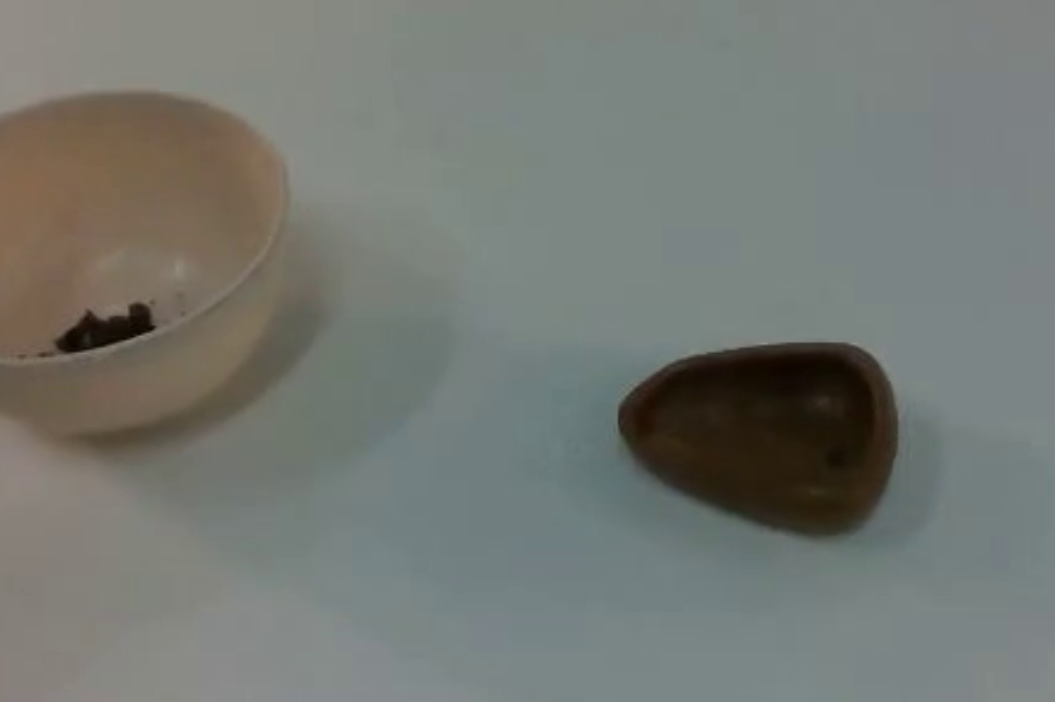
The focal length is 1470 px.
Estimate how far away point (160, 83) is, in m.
0.678
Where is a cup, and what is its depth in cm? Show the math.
Position in the image: (761, 435)
Edge pixels: (621, 439), (896, 439)
Size in pixels = 896 − 621 = 275 px
Physical size ≈ 9.2 cm
Depth = focal length × physical size ÷ size in pixels = 1470 × 9.2 ÷ 275 = 49.2 cm
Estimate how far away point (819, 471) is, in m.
0.499
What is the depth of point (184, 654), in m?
0.468
